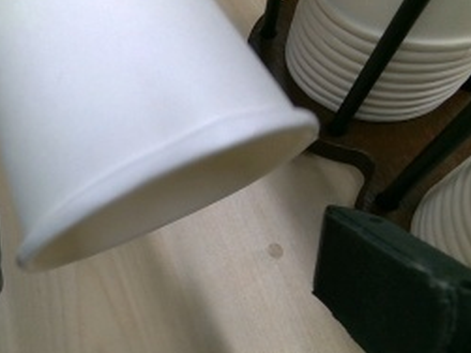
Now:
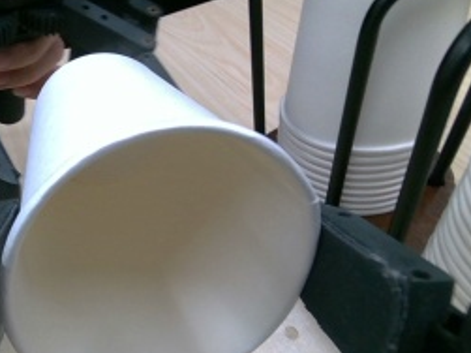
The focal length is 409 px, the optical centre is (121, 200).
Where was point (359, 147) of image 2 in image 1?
[410, 39]
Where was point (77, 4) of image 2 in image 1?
out of view
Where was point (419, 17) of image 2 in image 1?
out of view
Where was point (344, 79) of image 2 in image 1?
out of view
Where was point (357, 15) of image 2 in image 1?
out of view
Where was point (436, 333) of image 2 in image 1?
on the gripper
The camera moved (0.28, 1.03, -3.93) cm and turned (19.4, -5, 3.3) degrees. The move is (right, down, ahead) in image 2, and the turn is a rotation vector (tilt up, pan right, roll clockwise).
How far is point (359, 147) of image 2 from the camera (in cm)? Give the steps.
In image 1: (410, 39)
Lens distortion: small
With the camera's turn undone = (410, 39) rotated by (-19.4, 5, -3.3) degrees = (435, 163)
Parallax in x = 435 - 359 = 76 px
Pixels from centre = 435 - 121 = 314 px
Depth = (focal length * move right - pixels from centre * move ahead) / parallax = (409 * 0.28 - 314 * (-3.93)) / 76 = (114.52 - (-1234.02)) / 76 = 1348.54 / 76 = 17.7 cm
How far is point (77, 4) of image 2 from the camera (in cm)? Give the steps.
In image 1: out of view, so can't triangulate
Depth by eye ≈ 19.4 cm
